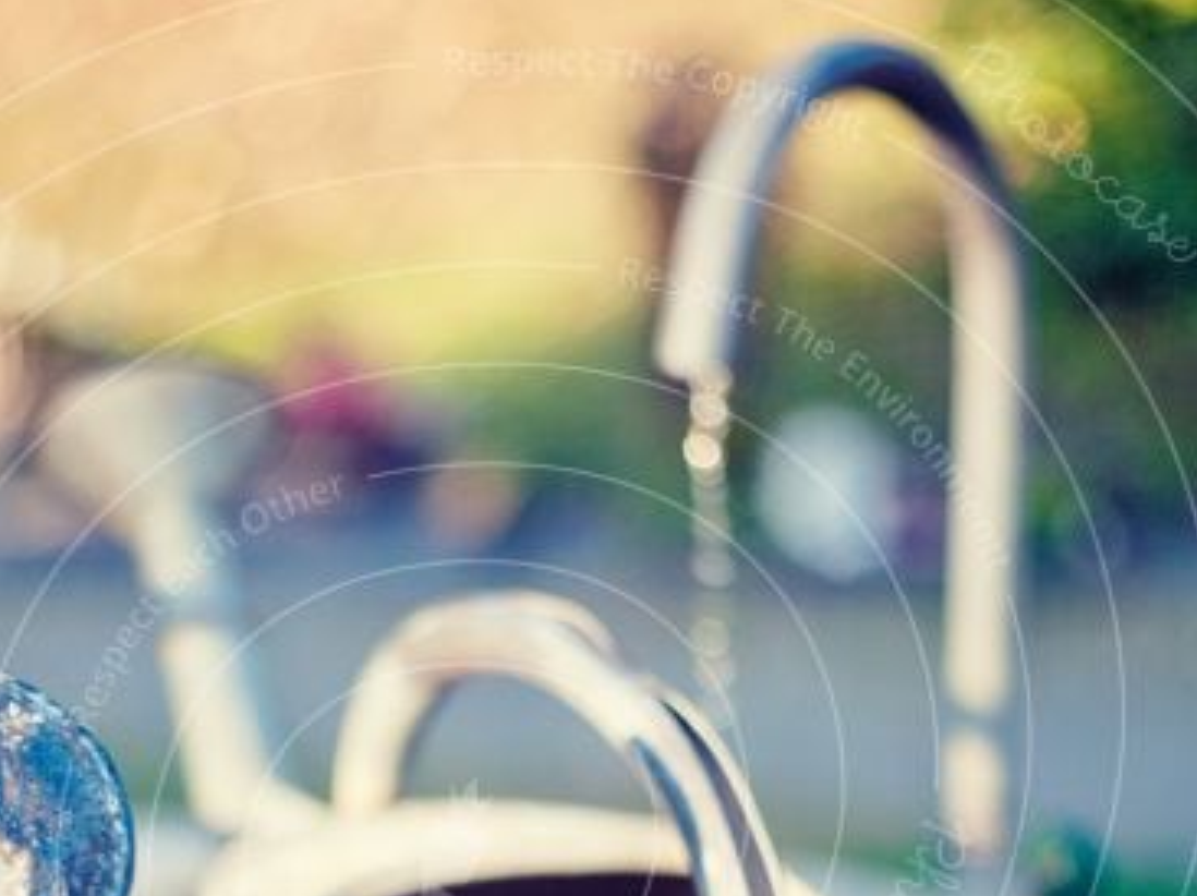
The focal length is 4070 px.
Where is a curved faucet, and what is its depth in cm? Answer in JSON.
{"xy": [976, 387], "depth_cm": 175.5}
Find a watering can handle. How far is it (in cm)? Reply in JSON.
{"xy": [714, 868], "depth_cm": 132.6}
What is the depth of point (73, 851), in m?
1.297
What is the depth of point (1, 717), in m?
1.306
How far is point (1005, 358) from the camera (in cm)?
172.1
